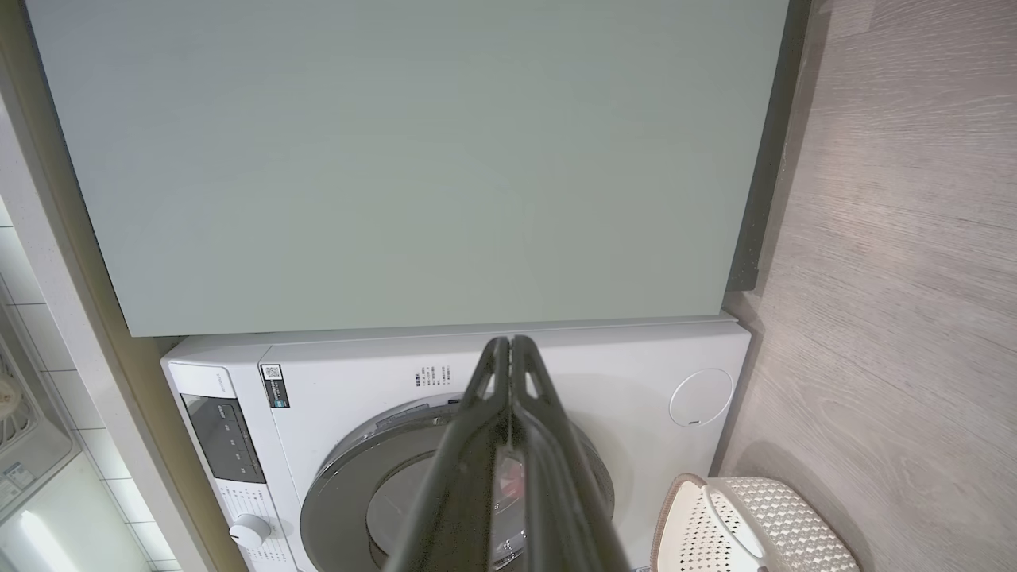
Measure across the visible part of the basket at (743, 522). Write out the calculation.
Real size ~ 24.4 cm
Edge pixels: (658, 522), (825, 522)
Size in pixels = 825 - 658 = 167 px
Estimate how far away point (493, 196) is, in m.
0.481
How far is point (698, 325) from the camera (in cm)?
61.4
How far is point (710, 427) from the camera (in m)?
0.676
